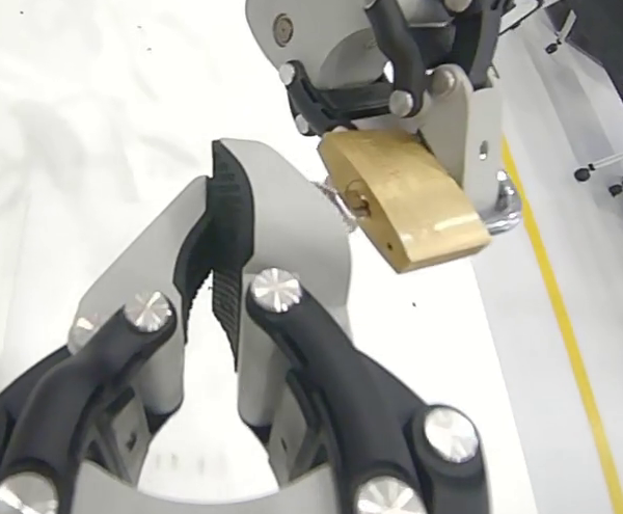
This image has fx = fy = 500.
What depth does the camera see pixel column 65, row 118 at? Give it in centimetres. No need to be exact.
approximately 31 cm

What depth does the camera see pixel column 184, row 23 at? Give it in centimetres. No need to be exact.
approximately 41 cm

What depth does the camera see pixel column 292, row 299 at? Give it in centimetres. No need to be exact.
approximately 9 cm

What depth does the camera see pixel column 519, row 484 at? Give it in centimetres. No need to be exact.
approximately 46 cm

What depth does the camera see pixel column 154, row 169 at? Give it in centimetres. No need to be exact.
approximately 34 cm

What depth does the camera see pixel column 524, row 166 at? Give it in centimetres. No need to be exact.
approximately 236 cm

